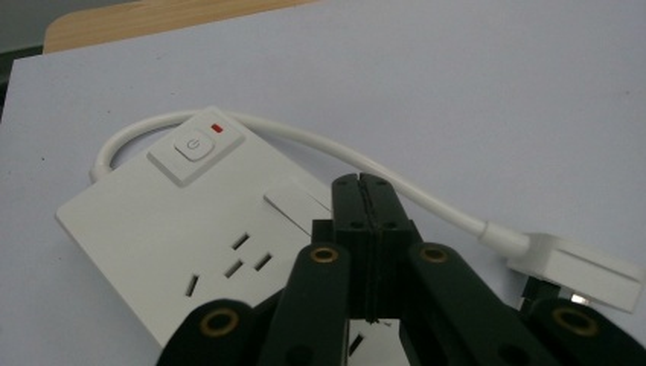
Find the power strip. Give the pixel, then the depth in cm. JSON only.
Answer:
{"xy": [179, 229], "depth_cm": 13.3}

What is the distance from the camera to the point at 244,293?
119 millimetres

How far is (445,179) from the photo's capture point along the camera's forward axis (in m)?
0.18

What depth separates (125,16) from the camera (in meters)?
0.30

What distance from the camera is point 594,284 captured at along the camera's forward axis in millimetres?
116

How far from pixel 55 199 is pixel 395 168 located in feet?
0.59

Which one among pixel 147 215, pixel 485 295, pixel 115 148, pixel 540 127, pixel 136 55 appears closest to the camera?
pixel 485 295

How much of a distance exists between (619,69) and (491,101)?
0.10m

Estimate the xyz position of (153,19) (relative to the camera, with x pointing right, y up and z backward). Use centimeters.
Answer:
(-15.1, 14.6, -29.2)

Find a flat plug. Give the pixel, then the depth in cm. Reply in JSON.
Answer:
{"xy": [572, 264], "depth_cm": 11.9}

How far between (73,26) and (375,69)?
26.7 cm

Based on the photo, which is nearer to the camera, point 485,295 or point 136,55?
point 485,295

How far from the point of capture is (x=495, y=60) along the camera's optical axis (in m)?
0.23

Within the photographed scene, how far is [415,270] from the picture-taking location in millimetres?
69

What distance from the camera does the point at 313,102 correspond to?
209 millimetres

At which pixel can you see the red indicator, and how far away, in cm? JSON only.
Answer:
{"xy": [217, 128], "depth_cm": 15.9}

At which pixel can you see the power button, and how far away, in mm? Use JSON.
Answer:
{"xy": [191, 145], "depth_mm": 153}

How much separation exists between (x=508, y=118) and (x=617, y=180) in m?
0.07

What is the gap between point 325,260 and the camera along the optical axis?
0.07 metres

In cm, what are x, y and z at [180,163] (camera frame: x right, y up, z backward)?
(-6.4, 0.9, -14.7)

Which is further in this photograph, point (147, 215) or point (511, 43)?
point (511, 43)
